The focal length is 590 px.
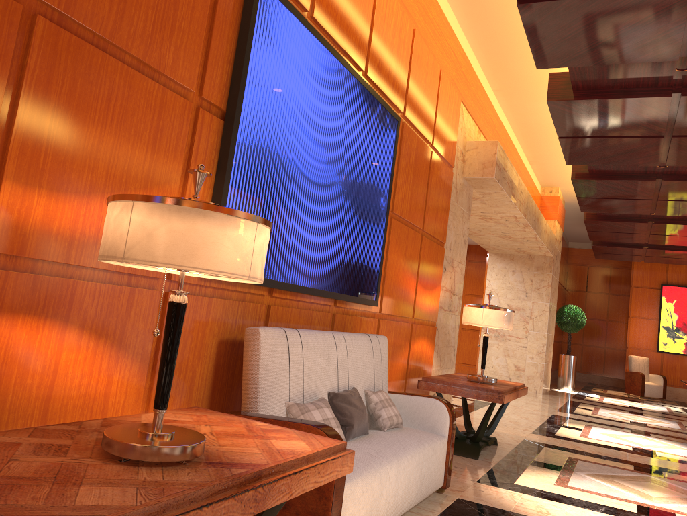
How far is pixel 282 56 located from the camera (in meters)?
3.03

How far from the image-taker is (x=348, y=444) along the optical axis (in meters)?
2.99

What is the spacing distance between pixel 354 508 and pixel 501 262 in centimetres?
1051

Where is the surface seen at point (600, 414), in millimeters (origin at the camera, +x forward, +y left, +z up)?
(9476, -4101, -2876)

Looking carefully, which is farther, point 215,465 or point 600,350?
point 600,350

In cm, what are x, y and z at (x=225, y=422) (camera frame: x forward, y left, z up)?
(214, 42, -68)

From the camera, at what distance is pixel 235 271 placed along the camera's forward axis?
1526 mm

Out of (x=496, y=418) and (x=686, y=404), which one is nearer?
(x=496, y=418)

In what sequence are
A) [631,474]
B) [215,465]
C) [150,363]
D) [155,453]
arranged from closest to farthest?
1. [155,453]
2. [215,465]
3. [150,363]
4. [631,474]

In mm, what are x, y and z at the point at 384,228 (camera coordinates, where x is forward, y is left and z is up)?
(4419, -307, 40)

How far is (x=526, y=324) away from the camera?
39.4 ft

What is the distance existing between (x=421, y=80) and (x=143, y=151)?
3.34 m

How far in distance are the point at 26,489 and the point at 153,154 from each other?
4.59 ft

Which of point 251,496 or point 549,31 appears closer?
point 251,496

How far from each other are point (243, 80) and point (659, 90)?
13.6ft

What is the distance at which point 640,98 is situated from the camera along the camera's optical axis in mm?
5317

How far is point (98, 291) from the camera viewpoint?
2.14 metres

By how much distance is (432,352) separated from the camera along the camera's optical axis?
589 cm

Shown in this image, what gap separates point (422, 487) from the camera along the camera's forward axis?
3.27m

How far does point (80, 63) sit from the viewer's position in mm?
2009

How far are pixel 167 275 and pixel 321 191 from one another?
126 centimetres

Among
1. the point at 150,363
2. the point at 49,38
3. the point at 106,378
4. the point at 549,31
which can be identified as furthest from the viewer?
the point at 549,31

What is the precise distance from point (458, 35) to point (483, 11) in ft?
1.27
